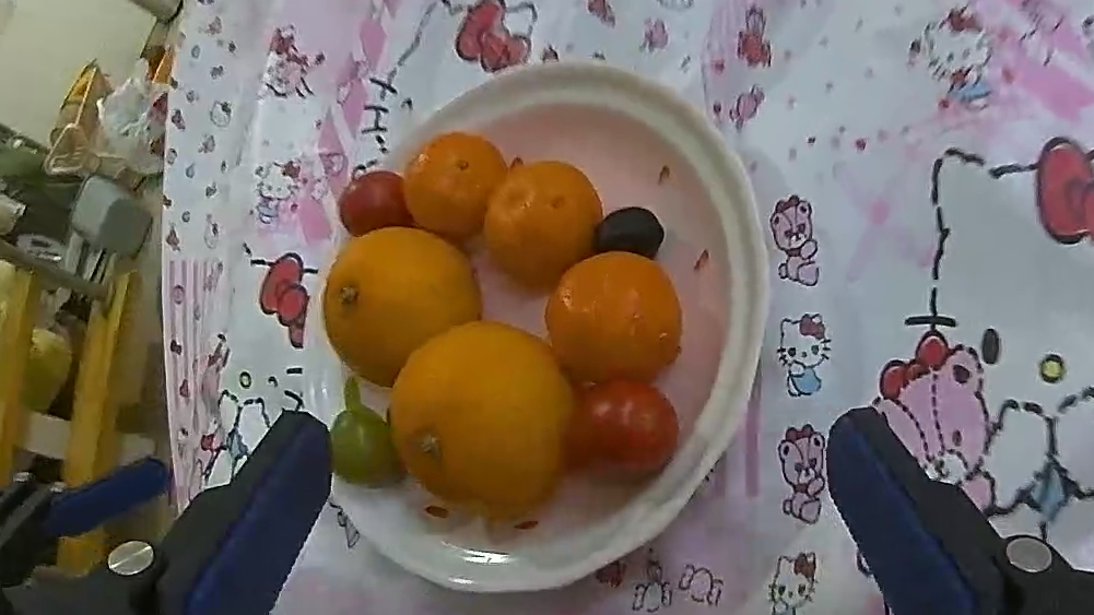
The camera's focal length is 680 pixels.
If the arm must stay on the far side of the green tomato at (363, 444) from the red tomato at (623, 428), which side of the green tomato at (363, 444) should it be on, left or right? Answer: left
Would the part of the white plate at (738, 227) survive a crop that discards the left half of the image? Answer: yes
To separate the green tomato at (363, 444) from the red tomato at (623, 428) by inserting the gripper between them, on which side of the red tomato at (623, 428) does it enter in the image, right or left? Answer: left
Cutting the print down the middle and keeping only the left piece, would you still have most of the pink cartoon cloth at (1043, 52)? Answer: no
